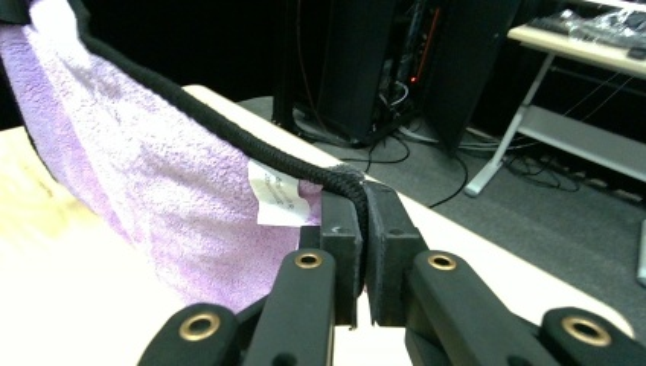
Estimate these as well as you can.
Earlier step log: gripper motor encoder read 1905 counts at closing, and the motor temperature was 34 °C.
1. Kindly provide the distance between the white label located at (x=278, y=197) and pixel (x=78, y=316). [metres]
~0.29m
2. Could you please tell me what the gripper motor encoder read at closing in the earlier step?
1905 counts
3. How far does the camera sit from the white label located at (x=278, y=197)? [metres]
~0.12m
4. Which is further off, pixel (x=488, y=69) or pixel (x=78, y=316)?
Pixel (x=488, y=69)
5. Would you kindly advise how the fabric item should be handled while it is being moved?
Grip the edge firmly and lift gently.
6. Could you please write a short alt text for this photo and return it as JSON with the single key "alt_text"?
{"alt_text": "A black robotic gripper holding the dark edge of a light purple cloth above a pale table, with cables on the floor behind."}
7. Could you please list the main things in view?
Gripper, purple towel, table, cables, desk, dark cabinet, carpeted floor.
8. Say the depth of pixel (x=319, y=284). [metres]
~0.06m
